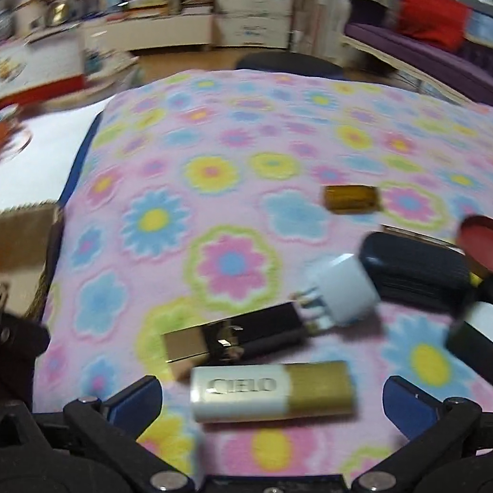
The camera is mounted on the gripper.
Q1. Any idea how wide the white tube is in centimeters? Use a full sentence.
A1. Side to side, the width of the white tube is about 2.9 cm.

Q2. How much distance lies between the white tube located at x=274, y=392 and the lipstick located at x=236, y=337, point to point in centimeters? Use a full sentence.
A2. The distance separating the white tube and the lipstick is roughly 3.9 cm.

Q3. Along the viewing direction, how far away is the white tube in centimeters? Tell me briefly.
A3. The scene depth at the white tube is 17.2 cm.

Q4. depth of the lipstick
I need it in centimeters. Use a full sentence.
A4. Relative to the camera, the lipstick sits at a depth of 19.3 cm.

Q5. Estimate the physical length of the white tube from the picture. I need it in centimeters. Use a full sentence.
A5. The actual length of the white tube is close to 8.4 cm.

